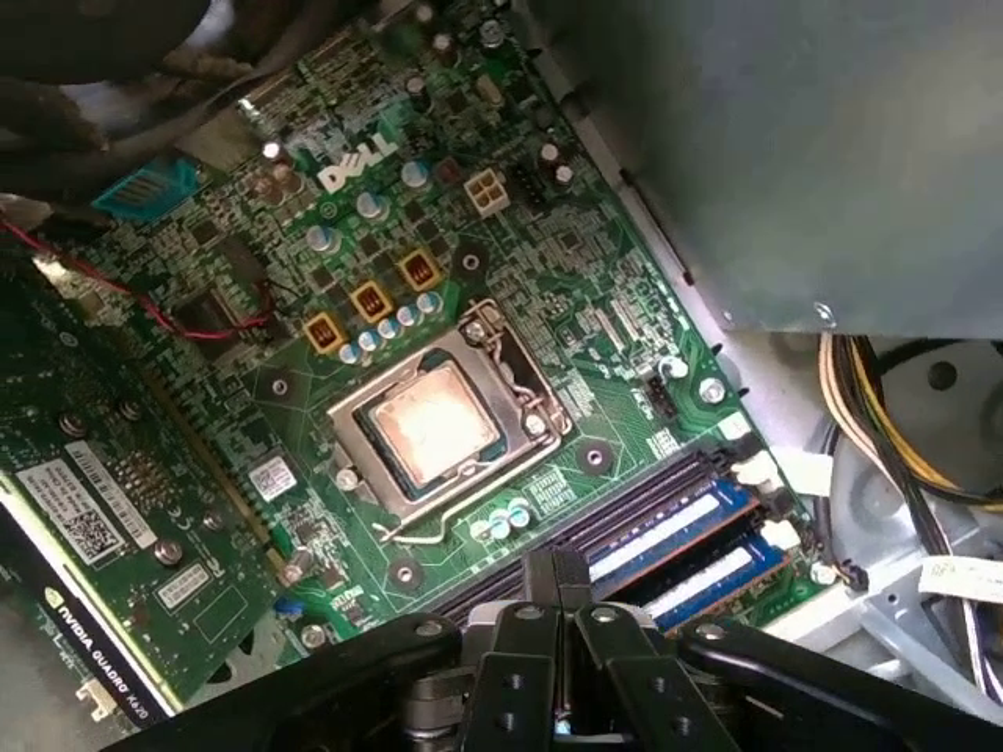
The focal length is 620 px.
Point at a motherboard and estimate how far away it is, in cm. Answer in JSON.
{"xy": [458, 376], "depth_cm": 19.7}
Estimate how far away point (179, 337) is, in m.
0.20
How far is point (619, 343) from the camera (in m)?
0.20
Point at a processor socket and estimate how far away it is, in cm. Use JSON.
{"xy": [464, 414], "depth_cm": 19.8}
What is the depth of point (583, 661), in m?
0.11
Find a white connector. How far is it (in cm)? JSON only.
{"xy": [486, 188], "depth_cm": 18.4}
